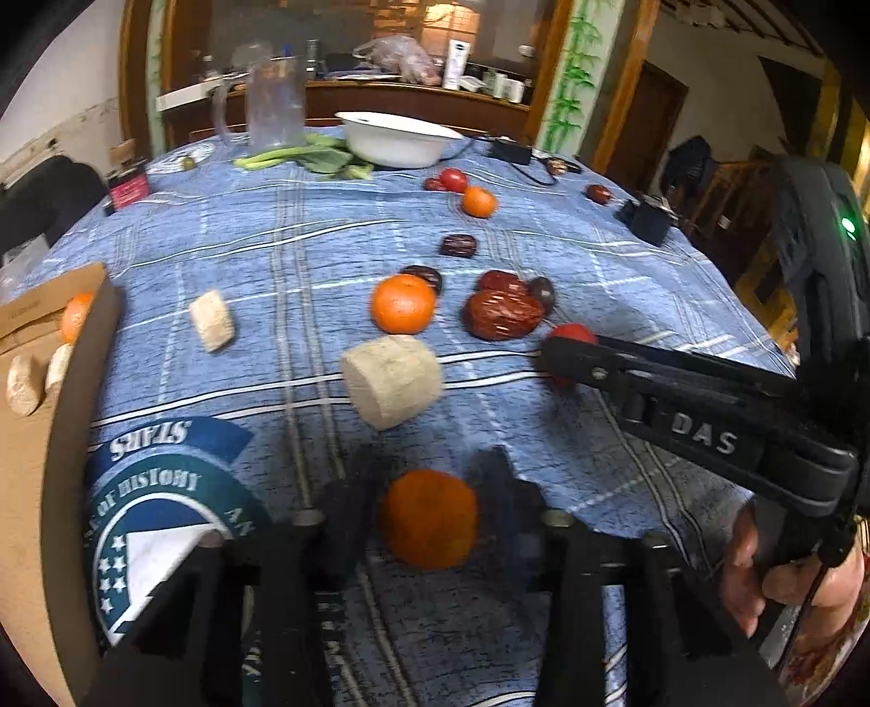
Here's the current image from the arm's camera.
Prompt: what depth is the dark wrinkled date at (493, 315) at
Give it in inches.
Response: Approximately 6.6in.

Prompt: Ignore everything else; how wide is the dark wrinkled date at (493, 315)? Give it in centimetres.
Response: Around 2.6cm across.

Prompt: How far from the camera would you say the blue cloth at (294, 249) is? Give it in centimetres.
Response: Depth: 20.7cm.

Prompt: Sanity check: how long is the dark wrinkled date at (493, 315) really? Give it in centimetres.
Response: About 4.3cm.

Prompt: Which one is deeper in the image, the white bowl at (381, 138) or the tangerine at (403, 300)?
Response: Farther: the white bowl

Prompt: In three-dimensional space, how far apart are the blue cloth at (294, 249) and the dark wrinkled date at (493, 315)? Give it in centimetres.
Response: It's about 14.3cm.

